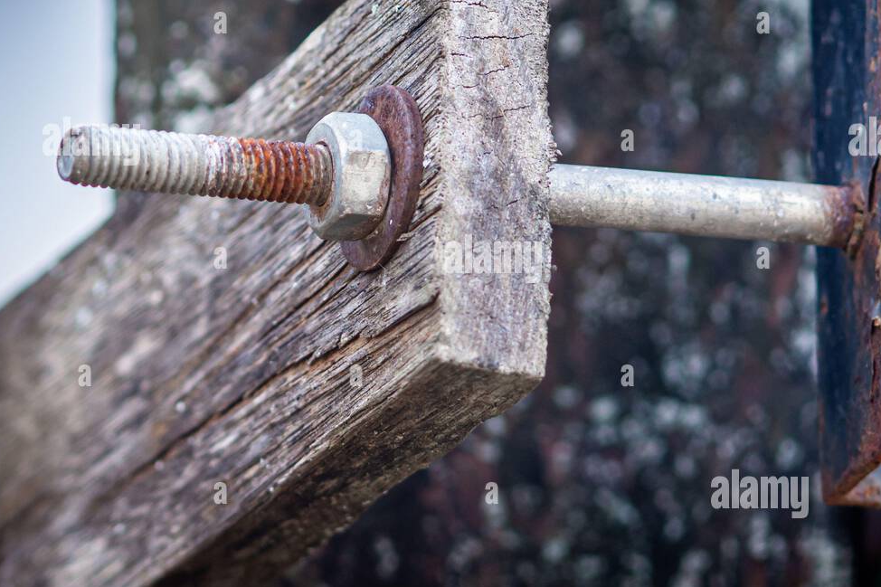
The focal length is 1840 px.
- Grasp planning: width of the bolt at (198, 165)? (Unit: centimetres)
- I'd put it at 1.0 centimetres.
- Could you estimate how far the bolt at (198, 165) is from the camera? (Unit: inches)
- I'd say 12.0 inches.
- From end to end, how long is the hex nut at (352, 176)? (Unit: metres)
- Around 0.021 metres long.
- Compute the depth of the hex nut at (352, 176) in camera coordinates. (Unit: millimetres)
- The camera is 304 millimetres from the hex nut at (352, 176).
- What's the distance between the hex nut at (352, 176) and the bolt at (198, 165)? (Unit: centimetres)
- Straight line: 2.6 centimetres.
